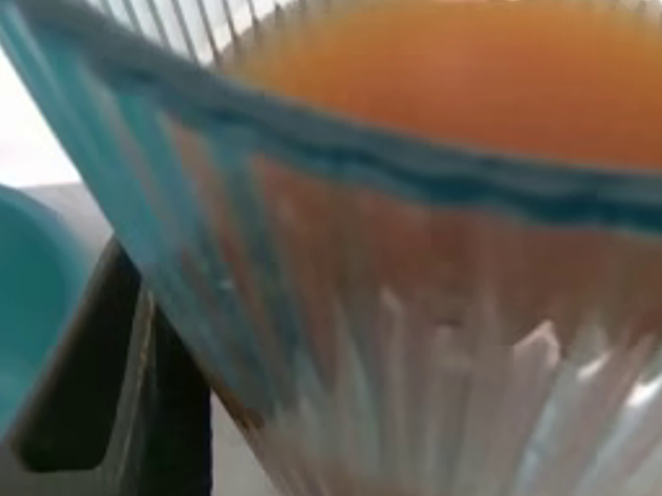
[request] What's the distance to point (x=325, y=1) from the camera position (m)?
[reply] Roughly 0.121 m from the viewpoint.
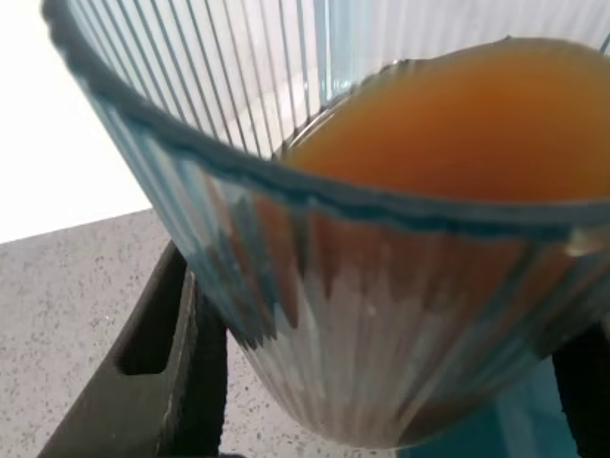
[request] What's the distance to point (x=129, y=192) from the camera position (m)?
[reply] Roughly 0.445 m from the viewpoint.
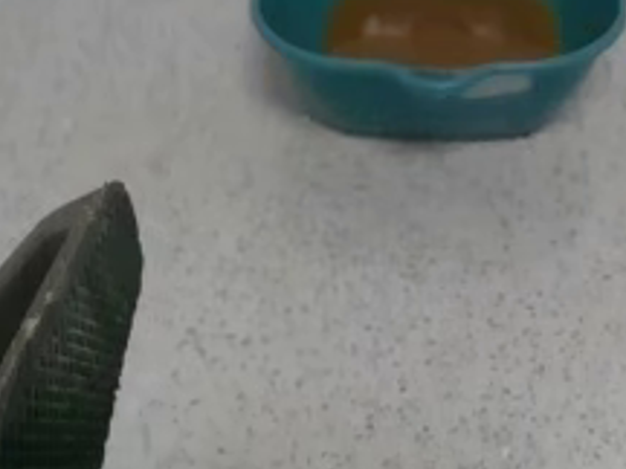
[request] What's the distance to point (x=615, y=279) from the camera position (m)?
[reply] Roughly 0.482 m from the viewpoint.
